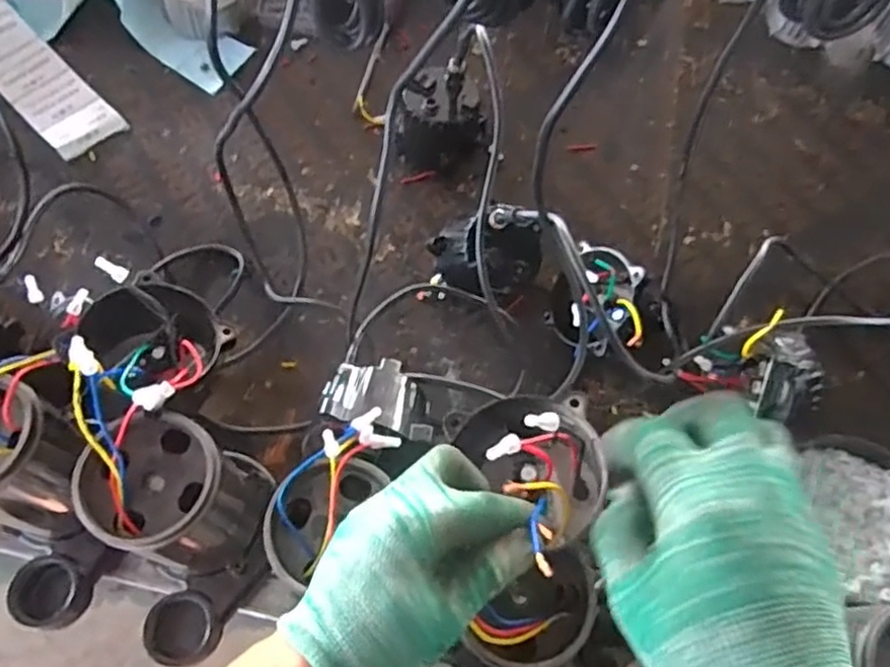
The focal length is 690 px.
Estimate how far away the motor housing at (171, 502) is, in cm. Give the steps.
Edges: (73, 466), (259, 532)
Real span ≈ 15.0 cm
Span in pixels = sqrt((259 - 73)^2 + (532 - 466)^2) = 197 px
Depth = focal length * real span / span in pixels = 690 * 15.0 / 197 = 52.5 cm
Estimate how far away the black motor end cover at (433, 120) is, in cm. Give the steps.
Edges: (441, 66), (441, 173)
Real span ≈ 12.0 cm
Span in pixels = 173 - 66 = 107 px
Depth = focal length * real span / span in pixels = 690 * 12.0 / 107 = 77.4 cm
